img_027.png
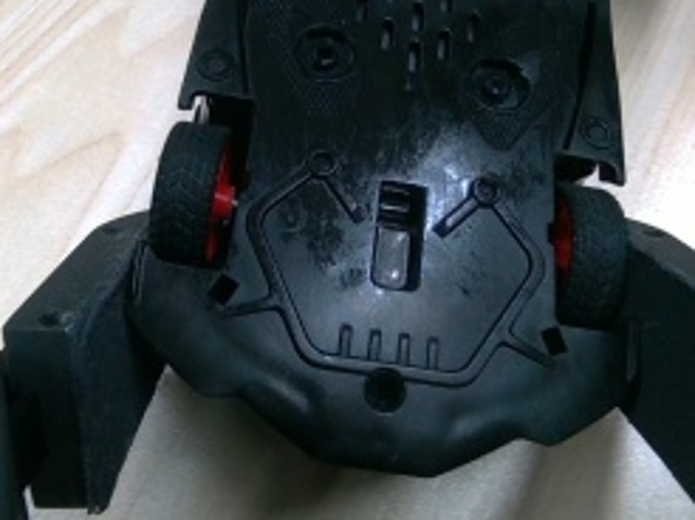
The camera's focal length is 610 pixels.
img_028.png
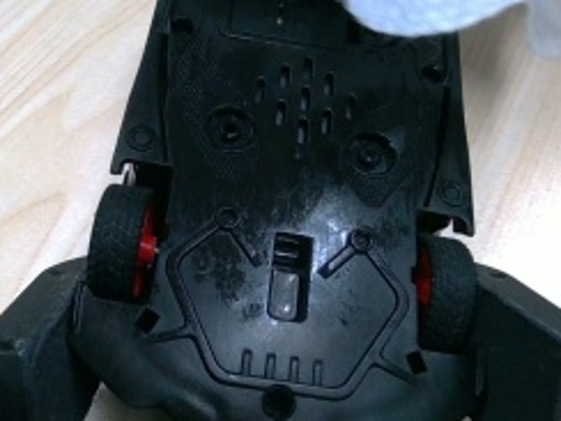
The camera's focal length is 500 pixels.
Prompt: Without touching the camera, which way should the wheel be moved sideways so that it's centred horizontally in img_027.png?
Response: Right.

